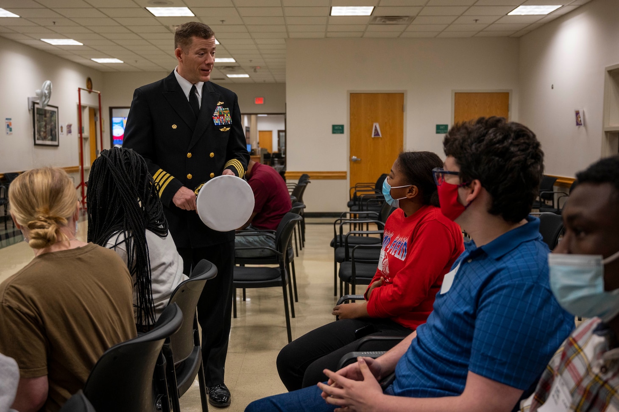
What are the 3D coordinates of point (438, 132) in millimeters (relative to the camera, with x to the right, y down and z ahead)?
(2234, -1281, 8430)

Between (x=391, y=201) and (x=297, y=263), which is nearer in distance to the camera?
(x=391, y=201)

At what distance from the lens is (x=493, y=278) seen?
1.02 metres

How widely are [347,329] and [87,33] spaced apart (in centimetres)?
794

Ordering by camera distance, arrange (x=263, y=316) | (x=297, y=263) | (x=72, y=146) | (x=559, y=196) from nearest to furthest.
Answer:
(x=263, y=316) < (x=297, y=263) < (x=559, y=196) < (x=72, y=146)

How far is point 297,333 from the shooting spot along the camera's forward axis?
127 inches

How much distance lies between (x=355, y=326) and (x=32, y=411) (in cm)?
111

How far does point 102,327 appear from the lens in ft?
3.84

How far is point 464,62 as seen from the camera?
823 centimetres

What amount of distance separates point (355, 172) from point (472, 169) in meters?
7.51

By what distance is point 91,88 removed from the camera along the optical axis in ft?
38.0

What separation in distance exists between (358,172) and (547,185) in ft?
9.95

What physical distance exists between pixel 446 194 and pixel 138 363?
82 centimetres

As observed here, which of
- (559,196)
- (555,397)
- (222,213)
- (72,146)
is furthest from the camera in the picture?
(72,146)

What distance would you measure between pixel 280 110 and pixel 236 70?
2439mm

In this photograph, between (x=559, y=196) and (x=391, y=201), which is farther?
(x=559, y=196)

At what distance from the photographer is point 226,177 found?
6.68 ft

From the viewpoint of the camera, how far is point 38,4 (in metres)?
6.43

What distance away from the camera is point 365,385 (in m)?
1.16

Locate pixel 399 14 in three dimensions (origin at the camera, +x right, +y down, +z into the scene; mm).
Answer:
(1246, -2664, 6750)

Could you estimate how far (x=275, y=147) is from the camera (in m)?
24.6

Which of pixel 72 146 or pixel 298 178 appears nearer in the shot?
pixel 298 178

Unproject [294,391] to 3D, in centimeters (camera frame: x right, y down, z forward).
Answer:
(-4, 53, 138)
